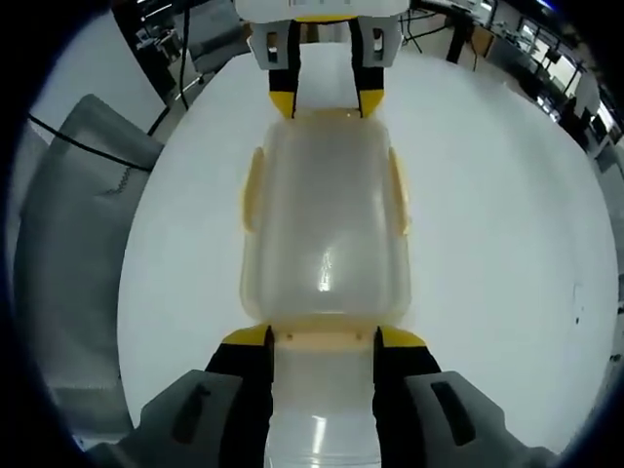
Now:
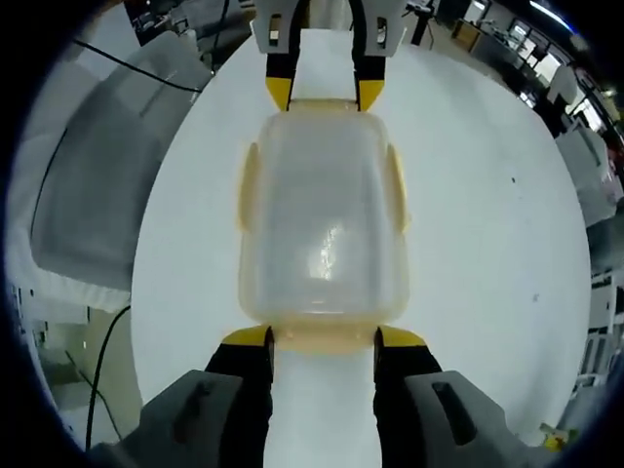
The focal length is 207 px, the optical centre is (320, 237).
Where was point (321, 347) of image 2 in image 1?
moved
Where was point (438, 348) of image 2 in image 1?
out of view
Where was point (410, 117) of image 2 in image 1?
[491, 277]
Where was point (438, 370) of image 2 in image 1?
on the gripper
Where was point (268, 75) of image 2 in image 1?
moved
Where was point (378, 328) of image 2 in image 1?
on the gripper
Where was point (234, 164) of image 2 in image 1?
hidden
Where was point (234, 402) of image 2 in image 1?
on the gripper
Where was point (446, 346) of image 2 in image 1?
out of view
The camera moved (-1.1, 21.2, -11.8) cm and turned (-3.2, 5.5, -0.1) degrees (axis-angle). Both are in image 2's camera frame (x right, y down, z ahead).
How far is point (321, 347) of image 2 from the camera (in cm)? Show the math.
Match in image 1: it moved, so can't triangulate
Estimated depth ~ 11.4 cm
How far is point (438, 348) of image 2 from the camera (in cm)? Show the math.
Match in image 1: out of view, so can't triangulate
Estimated depth ~ 17.5 cm
